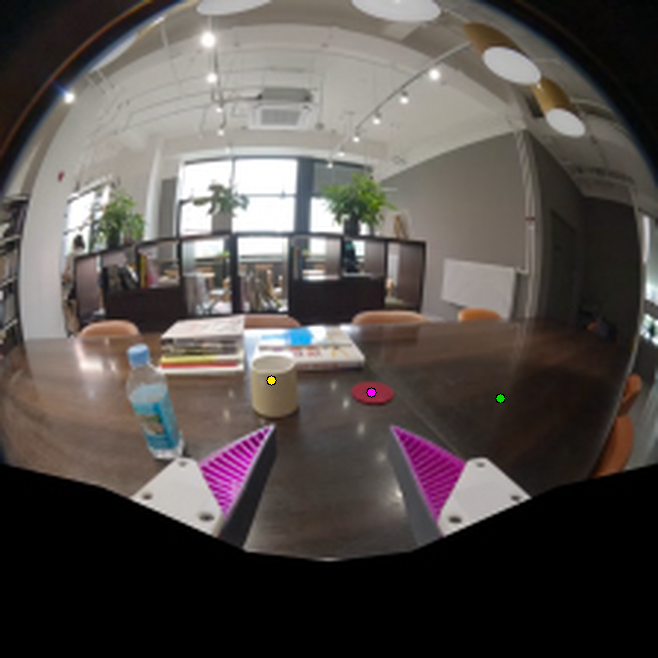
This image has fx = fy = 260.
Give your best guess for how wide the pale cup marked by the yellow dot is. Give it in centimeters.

7.7 cm

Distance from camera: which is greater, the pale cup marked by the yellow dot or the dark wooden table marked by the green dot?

the dark wooden table

